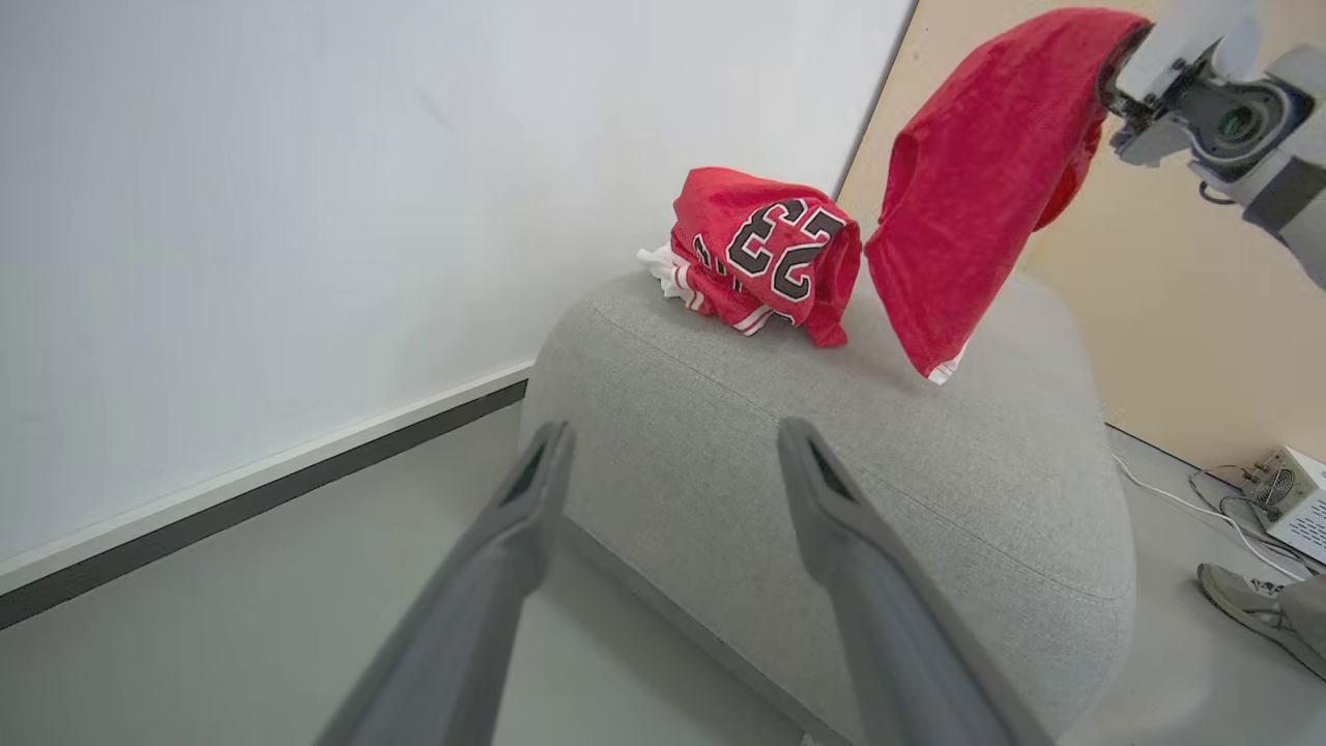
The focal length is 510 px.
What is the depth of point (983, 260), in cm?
36.2
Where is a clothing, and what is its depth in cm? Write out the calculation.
Position in the image: (757, 260)
Endpoints: (672, 237), (855, 278)
Apparent span = sqrt((855 - 672)^2 + (278 - 237)^2) = 188 px
True span: about 16.8 cm
Distance = focal length * true span / apparent span = 510 * 16.8 / 188 = 45.6 cm
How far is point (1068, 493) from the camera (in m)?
0.375
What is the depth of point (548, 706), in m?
0.479
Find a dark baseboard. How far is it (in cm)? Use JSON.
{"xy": [232, 516], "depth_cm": 52.4}
